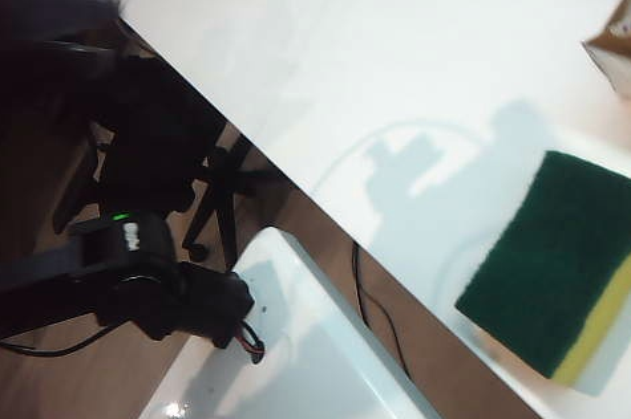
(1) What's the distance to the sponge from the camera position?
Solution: 29.5 centimetres, roughly.
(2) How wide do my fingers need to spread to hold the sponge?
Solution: That'd be about 6.8 centimetres.
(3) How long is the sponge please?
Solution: Roughly 10.0 centimetres.
